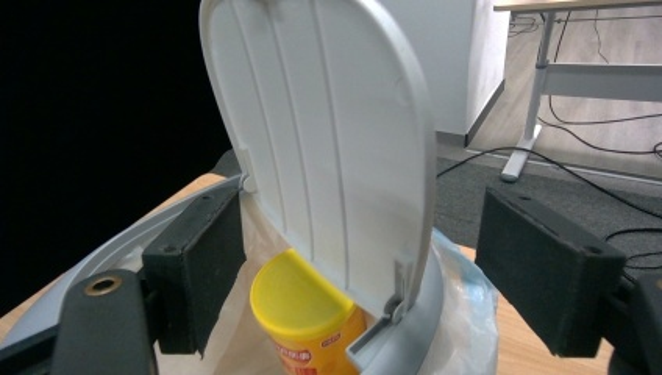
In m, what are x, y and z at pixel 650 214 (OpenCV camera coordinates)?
(1.168, 0.102, 1.232)

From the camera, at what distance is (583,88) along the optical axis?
4.793 feet

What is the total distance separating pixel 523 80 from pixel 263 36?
2.586m

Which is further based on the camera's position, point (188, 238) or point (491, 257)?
point (491, 257)

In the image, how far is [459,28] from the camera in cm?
146.7

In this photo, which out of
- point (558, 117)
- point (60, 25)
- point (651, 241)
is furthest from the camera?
point (558, 117)

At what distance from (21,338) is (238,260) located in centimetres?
15.3

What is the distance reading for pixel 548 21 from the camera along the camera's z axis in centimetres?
136.4

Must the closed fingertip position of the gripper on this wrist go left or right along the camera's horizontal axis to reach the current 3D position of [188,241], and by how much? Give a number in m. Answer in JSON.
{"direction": "left", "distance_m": 0.037}

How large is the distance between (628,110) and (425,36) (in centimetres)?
120.0

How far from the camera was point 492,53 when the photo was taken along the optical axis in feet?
5.942

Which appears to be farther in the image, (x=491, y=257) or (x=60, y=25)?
(x=60, y=25)

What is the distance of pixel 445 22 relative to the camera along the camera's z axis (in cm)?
147.5

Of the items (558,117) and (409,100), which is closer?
(409,100)

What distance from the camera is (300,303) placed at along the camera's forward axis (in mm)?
201

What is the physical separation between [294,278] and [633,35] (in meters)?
3.423

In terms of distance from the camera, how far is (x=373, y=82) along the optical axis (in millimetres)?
109

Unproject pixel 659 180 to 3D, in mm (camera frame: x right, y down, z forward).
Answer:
(1308, -26, 1341)

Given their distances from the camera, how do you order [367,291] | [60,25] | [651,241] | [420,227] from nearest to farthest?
[420,227] → [367,291] → [60,25] → [651,241]

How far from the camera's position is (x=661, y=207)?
1.254 metres

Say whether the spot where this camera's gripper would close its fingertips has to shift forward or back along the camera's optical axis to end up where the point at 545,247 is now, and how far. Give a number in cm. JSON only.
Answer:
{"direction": "back", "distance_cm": 4.0}

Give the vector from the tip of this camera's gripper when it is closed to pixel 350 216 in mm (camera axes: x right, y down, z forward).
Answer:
(0, 7, 43)

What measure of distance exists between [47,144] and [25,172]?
0.318ft

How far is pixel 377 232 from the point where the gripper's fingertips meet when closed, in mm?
33

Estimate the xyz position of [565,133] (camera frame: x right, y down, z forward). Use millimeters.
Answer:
(1201, -272, 1717)

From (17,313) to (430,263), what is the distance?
663 mm

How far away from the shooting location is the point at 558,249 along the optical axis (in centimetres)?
6.9
